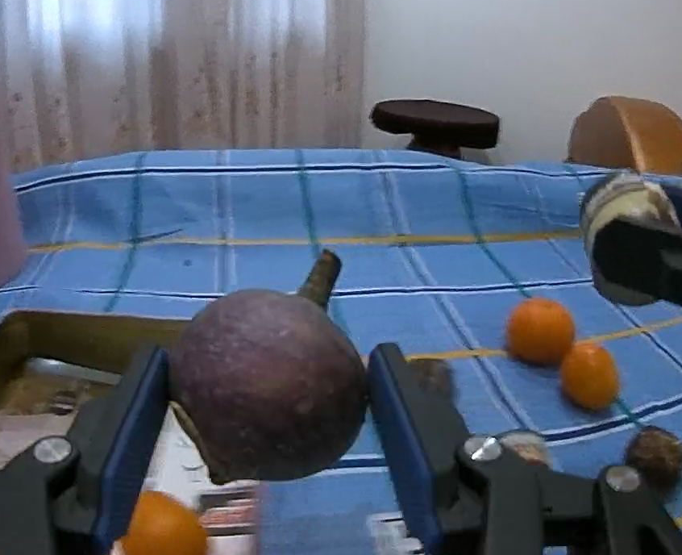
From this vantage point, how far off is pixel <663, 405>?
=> about 261 millimeters
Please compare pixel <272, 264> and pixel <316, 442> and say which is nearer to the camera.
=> pixel <316, 442>
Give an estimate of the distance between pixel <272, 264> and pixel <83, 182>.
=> about 207 millimeters
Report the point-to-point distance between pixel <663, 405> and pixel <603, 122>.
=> about 1577 millimeters
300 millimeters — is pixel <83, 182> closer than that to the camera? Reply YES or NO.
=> NO
